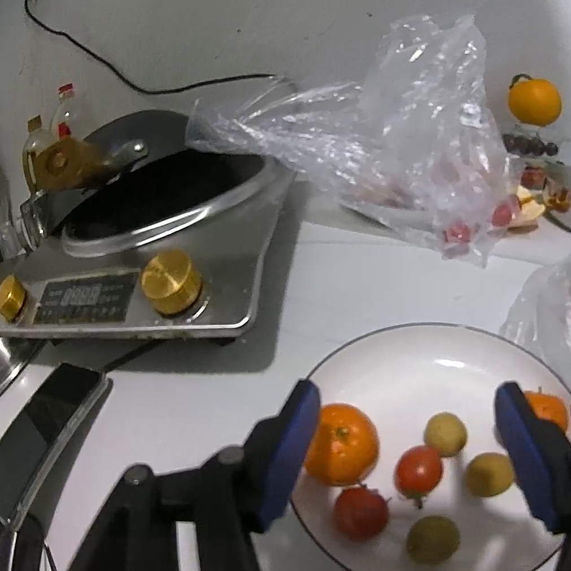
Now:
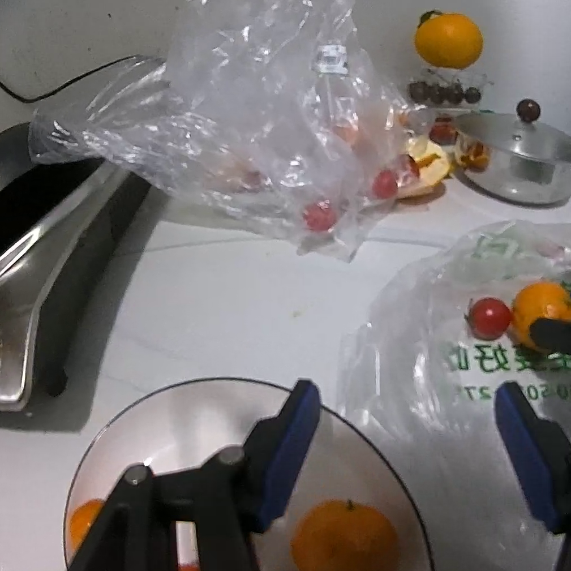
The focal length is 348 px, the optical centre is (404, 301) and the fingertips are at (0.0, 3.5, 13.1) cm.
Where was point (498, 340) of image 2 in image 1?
out of view
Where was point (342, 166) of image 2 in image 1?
[482, 198]
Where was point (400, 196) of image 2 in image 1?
[511, 225]
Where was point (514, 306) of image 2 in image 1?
out of view
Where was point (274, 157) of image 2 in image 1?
[432, 184]
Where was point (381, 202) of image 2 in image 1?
[498, 228]
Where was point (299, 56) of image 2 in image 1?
[449, 110]
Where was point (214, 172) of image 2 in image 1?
[369, 187]
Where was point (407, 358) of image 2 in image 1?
[547, 326]
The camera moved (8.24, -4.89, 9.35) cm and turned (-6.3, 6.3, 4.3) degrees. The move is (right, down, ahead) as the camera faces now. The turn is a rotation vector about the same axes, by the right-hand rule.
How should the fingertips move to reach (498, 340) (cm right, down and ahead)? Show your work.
Match in image 1: out of view, so can't triangulate
Depth by eye ≈ 22.1 cm
Right of the camera ≈ 6.2 cm
Down from the camera ≈ 2.6 cm
From the fingertips = (right, down, depth) - fingertips = (6.2, 2.6, 22.1) - (0.0, 3.5, 13.1) = (6.2, -0.9, 9.0) cm
Between the fingers? no
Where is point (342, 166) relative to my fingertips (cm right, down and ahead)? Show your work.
Match in image 1: (482, 198)
Lens distortion: too large to triangulate
Depth by eye ≈ 26.4 cm
Right of the camera ≈ -5.0 cm
Down from the camera ≈ -11.0 cm
From the fingertips = (right, down, depth) - fingertips = (-5.0, -11.0, 26.4) - (0.0, 3.5, 13.1) = (-5.0, -14.5, 13.3) cm
Between the fingers? no
